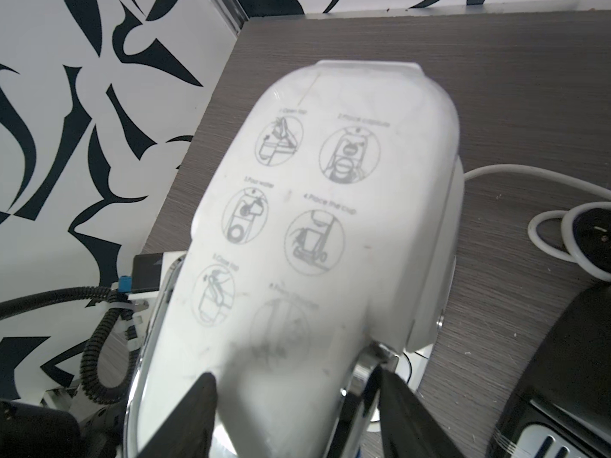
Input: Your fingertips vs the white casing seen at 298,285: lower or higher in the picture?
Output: lower
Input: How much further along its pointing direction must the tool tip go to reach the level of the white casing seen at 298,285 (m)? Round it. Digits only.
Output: 0.02
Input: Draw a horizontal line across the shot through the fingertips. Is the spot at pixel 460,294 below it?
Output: no
